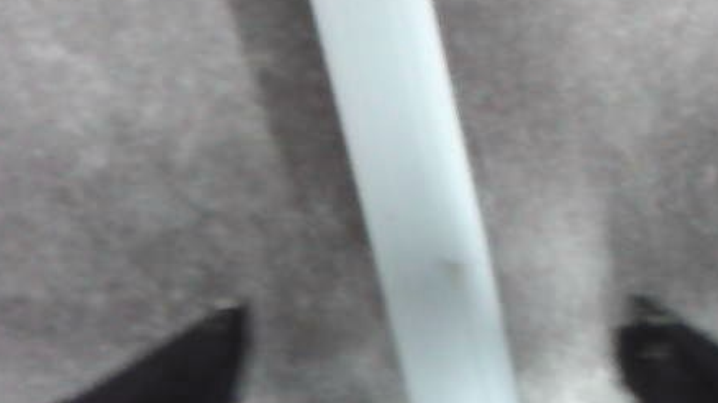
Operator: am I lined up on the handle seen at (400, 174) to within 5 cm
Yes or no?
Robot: yes
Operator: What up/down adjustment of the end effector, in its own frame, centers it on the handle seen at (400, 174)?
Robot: up 2.8 cm
